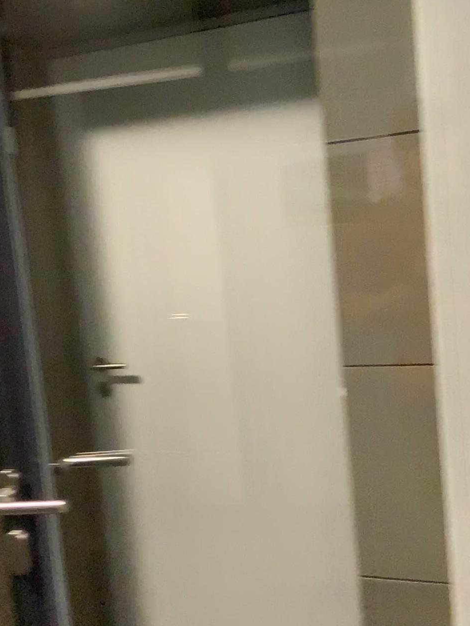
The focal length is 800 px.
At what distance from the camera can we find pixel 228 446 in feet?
8.26

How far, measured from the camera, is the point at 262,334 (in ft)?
7.97

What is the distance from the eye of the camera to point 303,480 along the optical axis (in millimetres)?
2441

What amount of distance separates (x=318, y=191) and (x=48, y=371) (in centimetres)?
106

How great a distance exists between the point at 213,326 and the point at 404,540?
36.5 inches

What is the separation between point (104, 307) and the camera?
8.55 feet

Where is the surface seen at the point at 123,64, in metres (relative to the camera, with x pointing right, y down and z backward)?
(-0.34, -0.77, -2.47)

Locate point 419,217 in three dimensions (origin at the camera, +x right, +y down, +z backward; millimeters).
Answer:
(396, -204, -1715)

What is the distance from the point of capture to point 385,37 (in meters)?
1.72

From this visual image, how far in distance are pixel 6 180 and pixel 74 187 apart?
0.87ft

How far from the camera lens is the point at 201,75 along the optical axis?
2382 millimetres

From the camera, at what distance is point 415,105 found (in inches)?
54.8

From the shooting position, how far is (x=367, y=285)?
182 centimetres

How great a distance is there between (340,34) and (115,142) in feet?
3.24

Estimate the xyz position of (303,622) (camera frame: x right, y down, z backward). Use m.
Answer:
(0.21, 0.98, -2.50)

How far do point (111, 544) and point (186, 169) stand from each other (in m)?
1.29

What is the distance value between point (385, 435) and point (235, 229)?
87cm

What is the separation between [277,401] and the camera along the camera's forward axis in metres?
2.44

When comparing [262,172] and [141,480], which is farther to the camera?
[141,480]
